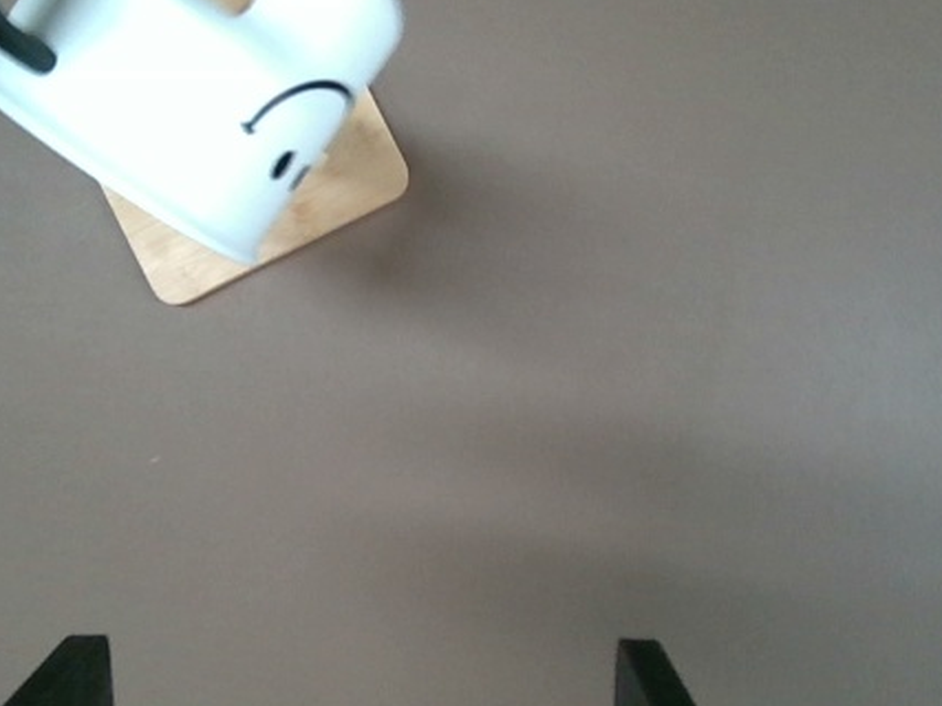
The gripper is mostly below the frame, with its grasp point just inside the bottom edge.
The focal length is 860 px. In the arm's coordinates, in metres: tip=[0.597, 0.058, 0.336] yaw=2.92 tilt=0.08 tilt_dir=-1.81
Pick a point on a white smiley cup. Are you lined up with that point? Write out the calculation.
White smiley cup: pixel (197, 109)
Where the gripper would land: (401, 463)
Offset right in the image ≈ -0.042 m
Offset up in the image ≈ 0.126 m
Image right, in the arm's axes = (cos(yaw), sin(yaw)) = (cos(2.92), sin(2.92)) = (-0.976, 0.220)
Image up, in the arm's axes = (-sin(yaw), cos(yaw)) = (-0.220, -0.976)
Move = offset right × image right + offset up × image up = -0.042 × (-0.976, 0.220) + 0.126 × (-0.220, -0.976) = (0.013, -0.132) m
Target = tip + move = (0.597, 0.058) + (0.013, -0.132) = (0.610, -0.074) m
Length of the move = √(0.013² + (-0.132)²) = 0.133 m
Lined up (within 0.02 m)? 0.133 ≥ 0.02, so no
